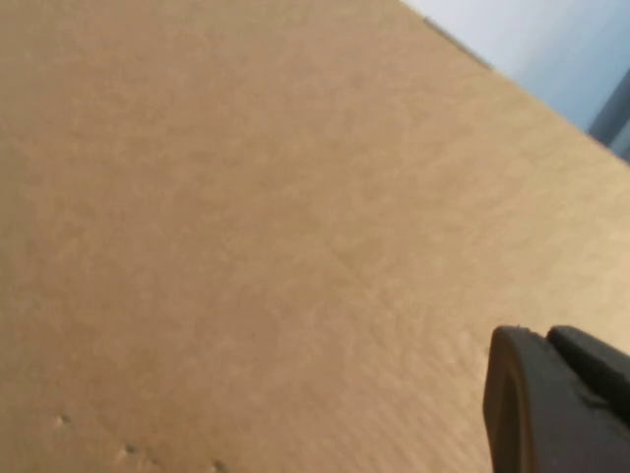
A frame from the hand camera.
the spot at (191, 193) depth value (m): 0.201
lens-to-box located at (246, 217) distance (m): 0.200
the spot at (449, 327) distance from viewpoint (m): 0.190
more distant of the spot at (133, 160) / the spot at (157, 449): spot at (133, 160)
